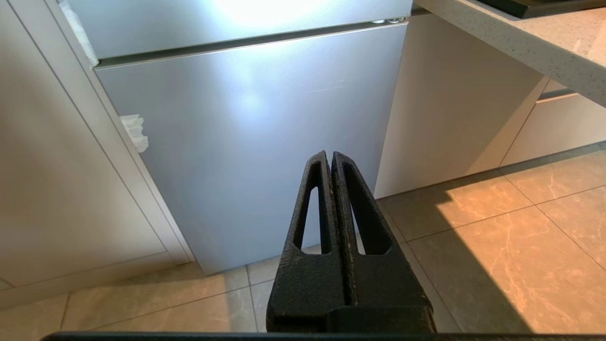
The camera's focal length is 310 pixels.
### Report the depth value at the surface at [357, 133].
A) 577 millimeters
B) 827 millimeters
B)

### Report the depth value at the surface at [476, 288].
A) 2022 millimeters
B) 1054 millimeters
C) 3876 millimeters
D) 7432 millimeters
B)

### Report the depth value at the surface at [533, 247].
A) 2230 millimeters
B) 1158 millimeters
B)

### Report the depth value at the surface at [143, 215].
A) 466 millimeters
B) 923 millimeters
C) 656 millimeters
D) 1299 millimeters
B)

### Report the depth value at the surface at [66, 163].
A) 467 millimeters
B) 741 millimeters
B)

### Report the depth value at the surface at [83, 246].
A) 1704 millimeters
B) 519 millimeters
C) 286 millimeters
D) 940 millimeters
D)

### How long would a straight line from the surface at [83, 246] to the surface at [357, 133] be?
A) 578 millimeters
B) 2150 millimeters
C) 1388 millimeters
D) 896 millimeters
D)

